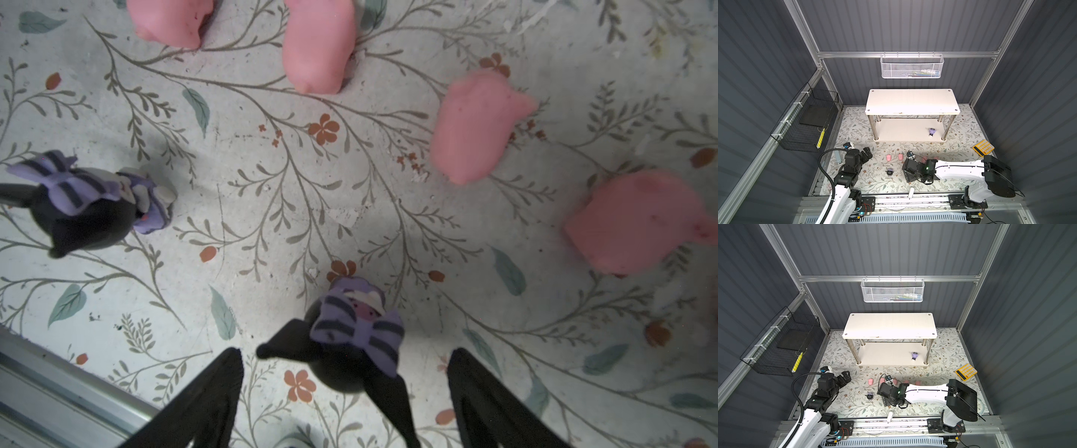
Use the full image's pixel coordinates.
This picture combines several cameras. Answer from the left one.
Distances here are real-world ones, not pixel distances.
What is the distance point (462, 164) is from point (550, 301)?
83 mm

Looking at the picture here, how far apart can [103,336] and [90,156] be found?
101 mm

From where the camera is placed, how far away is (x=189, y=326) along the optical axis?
0.480ft

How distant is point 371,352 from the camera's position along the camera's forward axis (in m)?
0.078

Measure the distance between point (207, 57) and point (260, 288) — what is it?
122 mm

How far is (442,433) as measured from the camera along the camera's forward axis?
134 millimetres

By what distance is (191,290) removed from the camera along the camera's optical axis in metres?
0.145

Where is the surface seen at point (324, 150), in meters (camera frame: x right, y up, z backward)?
(-0.012, 0.034, -0.134)

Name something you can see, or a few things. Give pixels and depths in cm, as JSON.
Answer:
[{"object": "black-headed lilac toy", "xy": [355, 337], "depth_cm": 8.0}, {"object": "floral mat", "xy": [272, 195], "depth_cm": 13.8}]

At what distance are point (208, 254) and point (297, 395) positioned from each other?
90 mm

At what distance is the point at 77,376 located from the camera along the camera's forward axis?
0.512 feet

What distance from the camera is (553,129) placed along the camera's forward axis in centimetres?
12.2

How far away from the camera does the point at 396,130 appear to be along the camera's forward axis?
0.129m

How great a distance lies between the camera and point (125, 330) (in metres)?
0.151

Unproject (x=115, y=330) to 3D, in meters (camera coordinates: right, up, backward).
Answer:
(-0.139, -0.064, -0.151)
